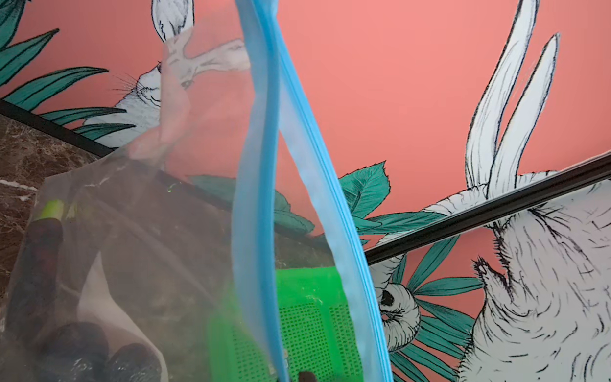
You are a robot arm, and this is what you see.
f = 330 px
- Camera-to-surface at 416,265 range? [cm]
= 86.5
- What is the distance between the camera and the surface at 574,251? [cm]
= 65.4
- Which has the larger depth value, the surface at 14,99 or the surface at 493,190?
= surface at 493,190
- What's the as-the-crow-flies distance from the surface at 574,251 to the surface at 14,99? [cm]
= 97.4
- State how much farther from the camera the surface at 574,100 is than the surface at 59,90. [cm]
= 10.6
